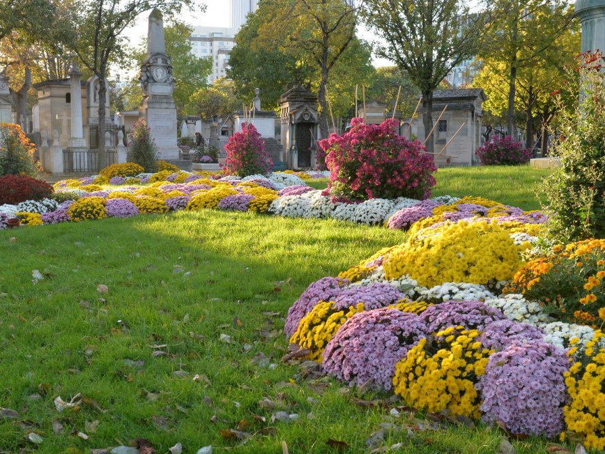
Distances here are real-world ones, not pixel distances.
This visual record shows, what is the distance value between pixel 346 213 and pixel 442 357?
22.6 ft

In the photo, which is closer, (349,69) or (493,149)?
(493,149)

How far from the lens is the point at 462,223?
571 cm

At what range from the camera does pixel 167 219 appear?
440 inches

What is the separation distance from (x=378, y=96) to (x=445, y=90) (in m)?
26.9

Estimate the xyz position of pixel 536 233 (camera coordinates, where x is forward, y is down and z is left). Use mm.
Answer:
(6406, 63, -2307)

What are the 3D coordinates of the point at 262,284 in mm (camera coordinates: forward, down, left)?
(6655, 593, 411)

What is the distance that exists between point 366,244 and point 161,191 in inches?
298

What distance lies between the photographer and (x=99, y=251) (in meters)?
8.44

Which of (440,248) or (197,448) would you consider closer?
(197,448)

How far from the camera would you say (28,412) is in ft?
12.5

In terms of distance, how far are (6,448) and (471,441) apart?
2495 mm

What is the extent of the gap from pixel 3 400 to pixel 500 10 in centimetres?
2552

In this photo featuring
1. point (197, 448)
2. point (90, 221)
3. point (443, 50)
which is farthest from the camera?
point (443, 50)

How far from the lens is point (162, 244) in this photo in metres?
8.84

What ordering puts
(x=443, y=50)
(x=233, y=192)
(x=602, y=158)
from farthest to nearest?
(x=443, y=50) → (x=233, y=192) → (x=602, y=158)

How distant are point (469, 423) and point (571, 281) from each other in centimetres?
137

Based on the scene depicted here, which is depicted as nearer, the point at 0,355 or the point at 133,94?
the point at 0,355

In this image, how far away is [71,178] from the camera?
26.4 metres

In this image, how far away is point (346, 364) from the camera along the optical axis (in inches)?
167

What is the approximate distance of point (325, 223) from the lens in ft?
33.5

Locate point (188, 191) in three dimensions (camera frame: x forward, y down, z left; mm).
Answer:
(14778, -821, 2634)

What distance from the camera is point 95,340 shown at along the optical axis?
16.5 ft
